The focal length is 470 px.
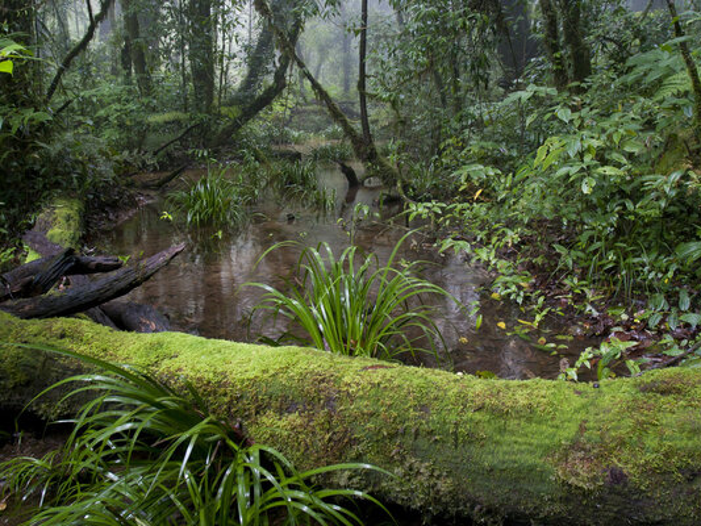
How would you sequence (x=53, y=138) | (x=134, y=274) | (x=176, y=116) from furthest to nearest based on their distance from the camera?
(x=176, y=116) > (x=53, y=138) > (x=134, y=274)

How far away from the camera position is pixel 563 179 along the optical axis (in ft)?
12.5

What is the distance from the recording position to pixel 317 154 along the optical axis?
12.7 metres

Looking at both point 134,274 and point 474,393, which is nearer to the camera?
point 474,393

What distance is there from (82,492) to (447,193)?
6430 millimetres

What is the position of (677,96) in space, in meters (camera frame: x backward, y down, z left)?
(-3.59, -1.24, -2.45)

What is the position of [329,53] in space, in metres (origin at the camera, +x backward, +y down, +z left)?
(-35.95, -15.94, 1.61)

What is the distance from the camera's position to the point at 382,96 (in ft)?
23.3

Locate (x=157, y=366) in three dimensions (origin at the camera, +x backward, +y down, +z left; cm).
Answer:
(-191, 42, 79)

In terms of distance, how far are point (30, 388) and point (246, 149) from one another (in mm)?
10118

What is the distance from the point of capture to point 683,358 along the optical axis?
242 centimetres

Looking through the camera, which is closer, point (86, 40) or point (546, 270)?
point (546, 270)

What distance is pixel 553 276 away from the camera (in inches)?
154

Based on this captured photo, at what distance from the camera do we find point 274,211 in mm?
7401

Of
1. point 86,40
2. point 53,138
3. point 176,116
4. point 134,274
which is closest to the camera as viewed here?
point 134,274

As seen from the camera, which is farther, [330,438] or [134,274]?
[134,274]

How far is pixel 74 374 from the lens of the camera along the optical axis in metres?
1.95

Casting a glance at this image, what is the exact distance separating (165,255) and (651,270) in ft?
10.3

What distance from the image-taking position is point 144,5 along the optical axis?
11.1 meters

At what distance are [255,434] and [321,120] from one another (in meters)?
22.8

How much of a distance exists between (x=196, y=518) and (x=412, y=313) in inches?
61.9

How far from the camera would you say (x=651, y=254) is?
3166 mm

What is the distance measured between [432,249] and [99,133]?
8.51 m
